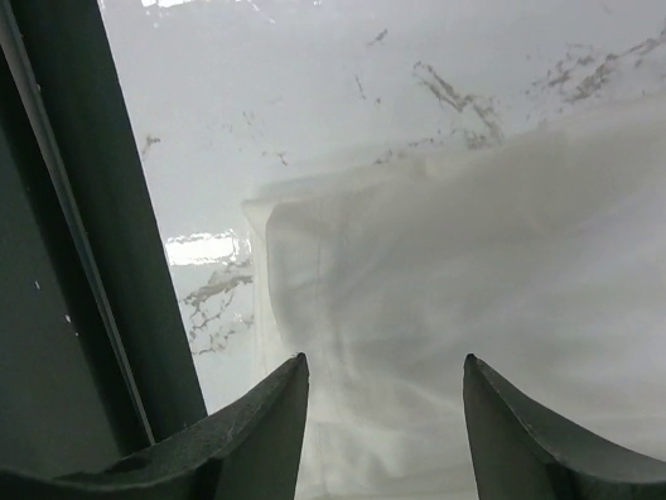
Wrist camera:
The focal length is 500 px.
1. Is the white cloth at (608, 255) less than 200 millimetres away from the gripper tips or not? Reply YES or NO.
YES
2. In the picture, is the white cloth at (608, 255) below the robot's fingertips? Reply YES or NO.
NO
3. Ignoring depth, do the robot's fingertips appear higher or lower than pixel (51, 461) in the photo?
higher
